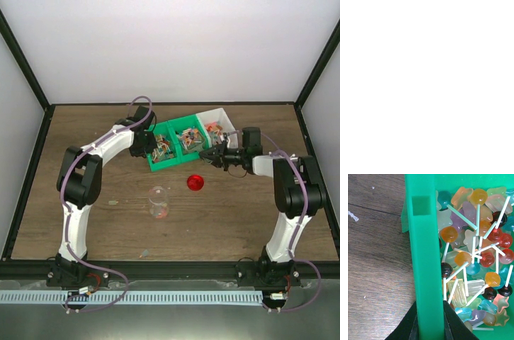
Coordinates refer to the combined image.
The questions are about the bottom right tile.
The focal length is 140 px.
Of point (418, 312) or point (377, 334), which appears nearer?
point (418, 312)

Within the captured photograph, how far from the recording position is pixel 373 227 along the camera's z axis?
0.391ft

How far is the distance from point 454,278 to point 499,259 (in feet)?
0.16

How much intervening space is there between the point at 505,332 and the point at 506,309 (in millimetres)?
23

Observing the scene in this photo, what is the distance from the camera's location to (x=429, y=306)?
0.06 m

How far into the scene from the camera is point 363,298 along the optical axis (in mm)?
125

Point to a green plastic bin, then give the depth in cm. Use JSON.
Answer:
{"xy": [423, 260], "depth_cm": 5.9}

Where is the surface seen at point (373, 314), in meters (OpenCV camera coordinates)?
(-0.053, 0.054, 0.129)

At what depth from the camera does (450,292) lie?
0.13 metres

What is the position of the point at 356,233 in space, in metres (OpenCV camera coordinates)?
(-0.062, -0.020, 0.117)

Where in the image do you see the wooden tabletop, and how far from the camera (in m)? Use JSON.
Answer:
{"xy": [361, 270], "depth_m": 0.121}

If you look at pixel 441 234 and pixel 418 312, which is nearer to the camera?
pixel 418 312

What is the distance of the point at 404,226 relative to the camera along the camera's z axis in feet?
0.39

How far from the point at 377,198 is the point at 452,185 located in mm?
65

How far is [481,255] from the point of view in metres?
0.13

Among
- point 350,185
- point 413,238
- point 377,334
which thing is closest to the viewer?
point 413,238

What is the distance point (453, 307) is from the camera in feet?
0.43

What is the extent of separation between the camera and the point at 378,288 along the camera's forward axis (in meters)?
0.13

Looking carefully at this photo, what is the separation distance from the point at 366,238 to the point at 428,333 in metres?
0.09

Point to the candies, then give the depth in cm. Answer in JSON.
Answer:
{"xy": [477, 256], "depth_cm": 12.9}
